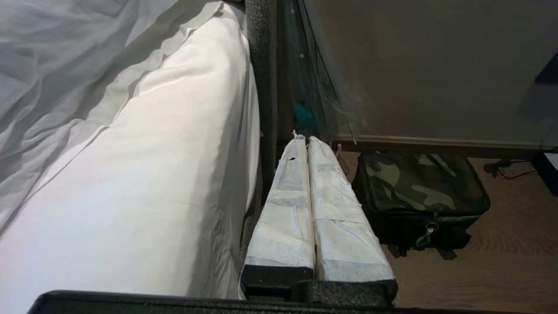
How far into the scene is point (114,185), counting from the camera? Round it.
25 cm
Let me know the depth of point (342,35). Round it.
74 cm
Of point (94,254) and point (64,107), which is a longer way from the camera?
Point (64,107)
What's the depth of point (456,132) in this frame? Round it.
97 cm
Depth reading at point (27,63)? Round it.
24 cm
I want to know how far point (27,63) is from point (456,132). Round it.
111 cm
